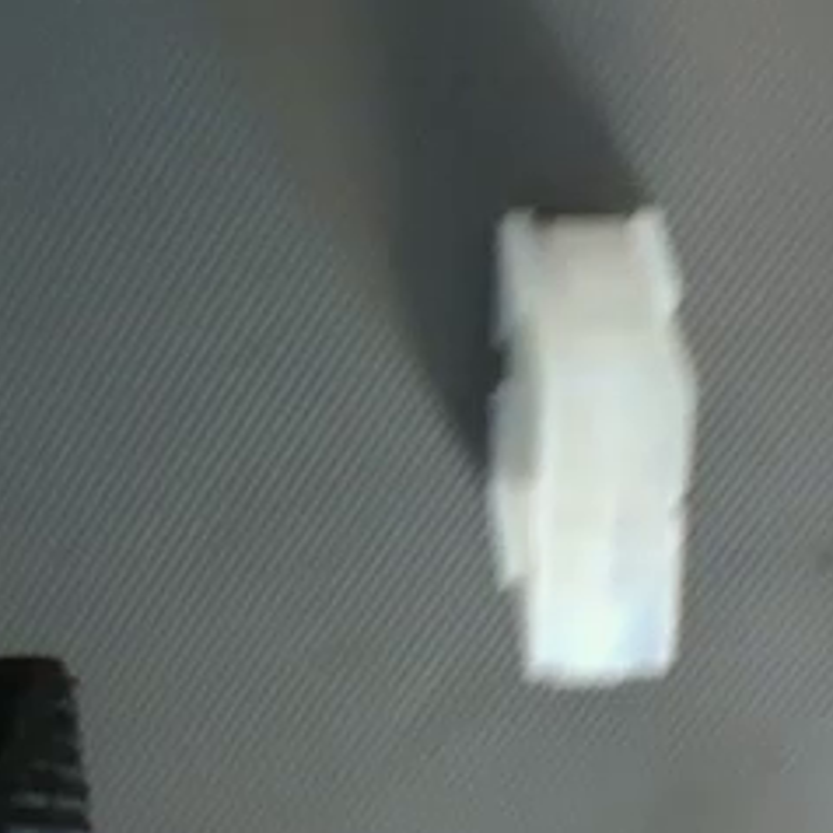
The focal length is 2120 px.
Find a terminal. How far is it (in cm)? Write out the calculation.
Position in the image: (593, 453)
Edges: (591, 215), (591, 687)
Span in the image = 687 - 215 = 472 px
Actual span ≈ 3.3 cm
Distance = focal length · actual span / span in the image = 2120 · 3.3 / 472 = 14.8 cm
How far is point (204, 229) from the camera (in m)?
0.157
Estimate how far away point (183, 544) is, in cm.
16.8
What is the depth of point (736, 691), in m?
0.175
